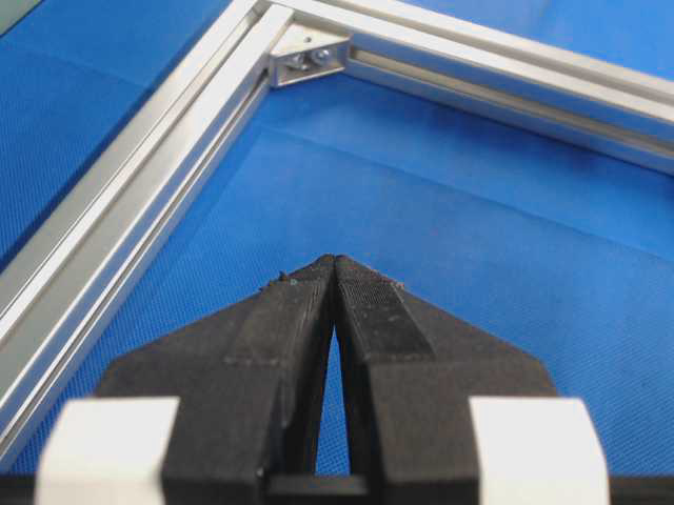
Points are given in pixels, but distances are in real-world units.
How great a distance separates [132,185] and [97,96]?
8.2 centimetres

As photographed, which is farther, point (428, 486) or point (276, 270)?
point (276, 270)

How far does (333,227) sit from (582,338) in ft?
0.339

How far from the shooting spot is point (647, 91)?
28.4 centimetres

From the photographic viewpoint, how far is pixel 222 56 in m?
0.302

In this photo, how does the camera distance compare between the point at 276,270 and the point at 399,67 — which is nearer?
the point at 276,270

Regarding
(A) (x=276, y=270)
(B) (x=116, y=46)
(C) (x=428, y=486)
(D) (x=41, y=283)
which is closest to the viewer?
(C) (x=428, y=486)

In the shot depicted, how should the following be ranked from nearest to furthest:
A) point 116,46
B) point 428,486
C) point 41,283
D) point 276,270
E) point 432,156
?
point 428,486 → point 41,283 → point 276,270 → point 432,156 → point 116,46

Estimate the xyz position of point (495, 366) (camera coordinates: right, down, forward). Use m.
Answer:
(0.019, 0.013, 0.073)

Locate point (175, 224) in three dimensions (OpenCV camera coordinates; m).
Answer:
(-0.059, -0.009, 0.264)

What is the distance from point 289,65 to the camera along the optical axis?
1.022ft

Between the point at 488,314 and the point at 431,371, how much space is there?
18.5cm

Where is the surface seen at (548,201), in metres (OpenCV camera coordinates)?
(0.095, -0.020, 0.286)

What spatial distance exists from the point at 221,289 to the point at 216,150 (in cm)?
6.5

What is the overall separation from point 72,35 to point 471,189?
0.688ft

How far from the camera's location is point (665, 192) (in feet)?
0.963

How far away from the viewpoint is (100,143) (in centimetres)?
28.9

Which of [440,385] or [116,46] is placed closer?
[440,385]

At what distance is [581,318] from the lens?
25.2 cm

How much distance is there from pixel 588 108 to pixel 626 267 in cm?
7.1

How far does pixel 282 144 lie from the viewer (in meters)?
0.296

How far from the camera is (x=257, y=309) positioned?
0.326ft

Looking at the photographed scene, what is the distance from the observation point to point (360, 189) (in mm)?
283
